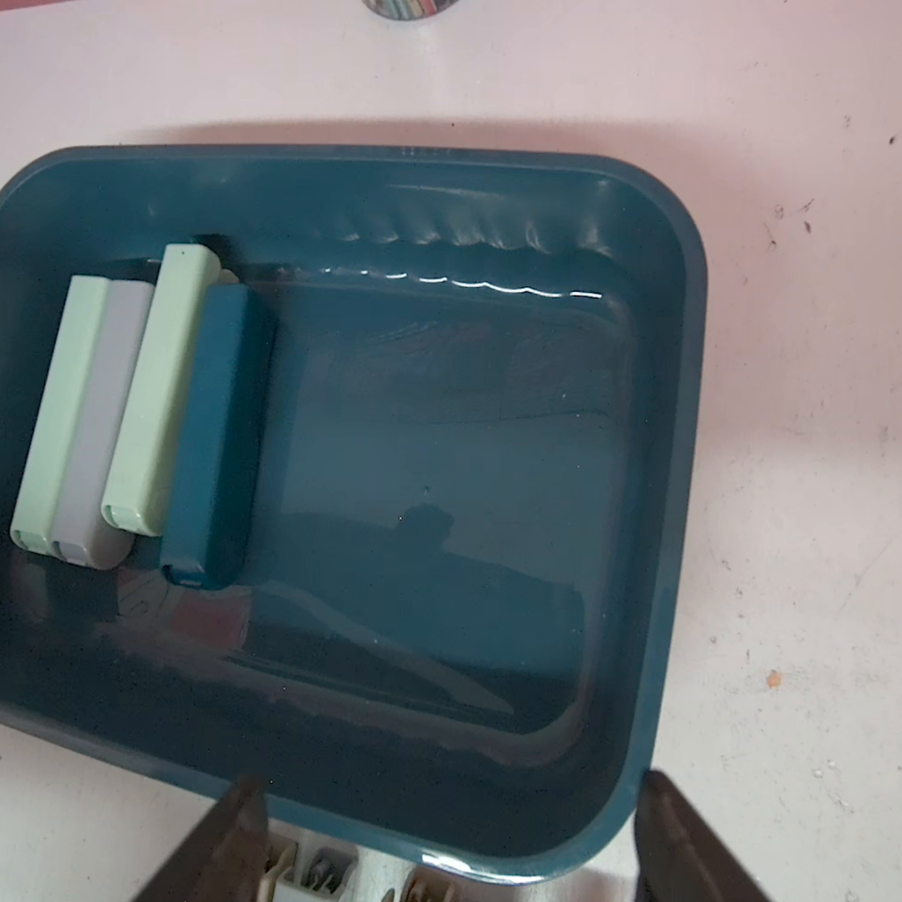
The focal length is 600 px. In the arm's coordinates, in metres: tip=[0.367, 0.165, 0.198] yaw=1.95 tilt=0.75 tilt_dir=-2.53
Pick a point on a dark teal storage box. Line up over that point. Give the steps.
Dark teal storage box: pixel (421, 667)
Going straight down, the gripper lands at: (549, 697)
Gap right in the image ≈ -0.058 m
Gap up in the image ≈ 0.011 m
Image right, in the arm's axes = (cos(yaw), sin(yaw)) = (cos(1.95), sin(1.95)) = (-0.370, 0.929)
Image up, in the arm's axes = (-sin(yaw), cos(yaw)) = (-0.929, -0.370)
Move = gap right * image right + gap up * image up = -0.058 * (-0.370, 0.929) + 0.011 * (-0.929, -0.370) = (0.011, -0.058) m
New position = tip + move = (0.367, 0.165) + (0.011, -0.058) = (0.378, 0.107) m
Distance to move = sqrt(0.011^2 + (-0.058)^2) = 0.059 m
Lined up before moving (within 0.02 m)? 0.059 >= 0.02, so no
